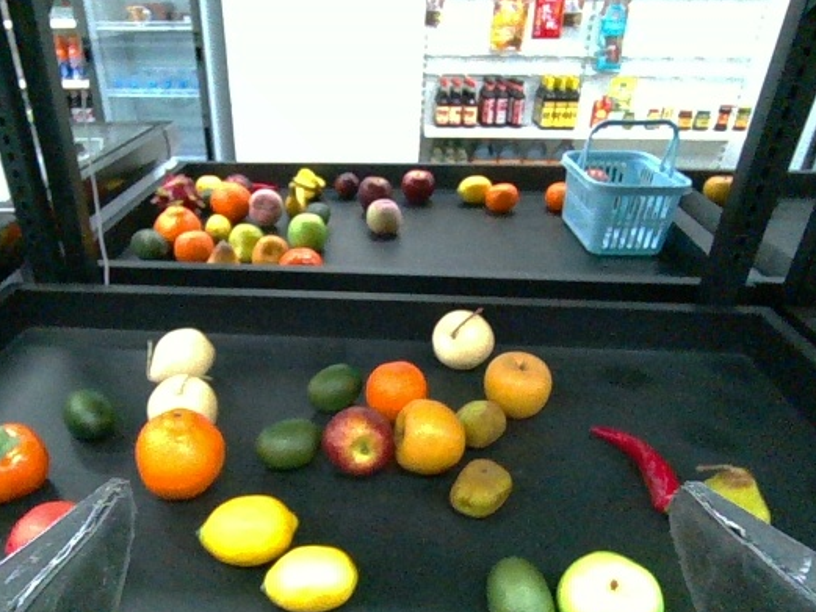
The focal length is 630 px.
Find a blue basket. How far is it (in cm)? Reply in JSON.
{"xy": [625, 193], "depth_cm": 143.6}
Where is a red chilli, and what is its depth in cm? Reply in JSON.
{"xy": [635, 457], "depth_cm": 75.6}
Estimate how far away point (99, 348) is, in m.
1.023
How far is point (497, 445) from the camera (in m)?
0.795
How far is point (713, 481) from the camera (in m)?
0.647
